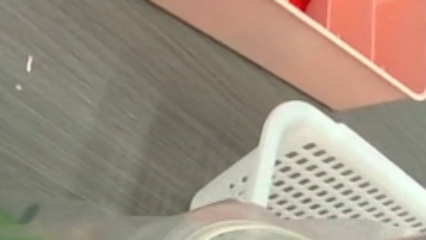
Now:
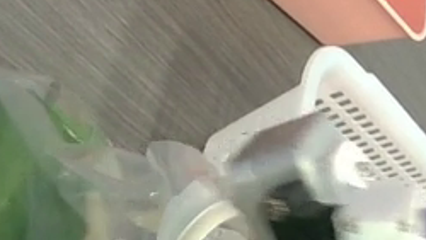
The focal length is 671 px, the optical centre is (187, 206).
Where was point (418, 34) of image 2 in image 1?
[419, 94]
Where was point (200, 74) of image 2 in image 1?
[208, 152]
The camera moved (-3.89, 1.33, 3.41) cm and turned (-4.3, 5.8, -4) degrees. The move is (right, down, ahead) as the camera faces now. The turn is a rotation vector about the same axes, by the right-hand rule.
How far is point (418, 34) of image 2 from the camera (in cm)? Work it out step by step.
In image 1: (419, 94)
Lens distortion: small
Corrected for the turn = (419, 94) rotated by (4.3, -5.8, 4) degrees = (357, 60)
Disparity in x = 357 - 418 = -61 px
Pixels from centre = 357 - 187 = 170 px
Depth = (focal length * move right - pixels from centre * move ahead) / disparity = (671 * (-3.89) - 170 * 3.41) / (-61) = (-2610.19 - 579.7) / (-61) = -3189.89 / (-61) = 52.3 cm
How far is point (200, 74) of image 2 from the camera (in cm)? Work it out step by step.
In image 1: (208, 152)
Lens distortion: small
Corrected for the turn = (208, 152) rotated by (4.3, -5.8, 4) degrees = (145, 100)
Disparity in x = 145 - 200 = -55 px
Pixels from centre = 145 - 187 = -42 px
Depth = (focal length * move right - pixels from centre * move ahead) / disparity = (671 * (-3.89) - (-42) * 3.41) / (-55) = (-2610.19 - (-143.22)) / (-55) = -2466.97 / (-55) = 44.9 cm
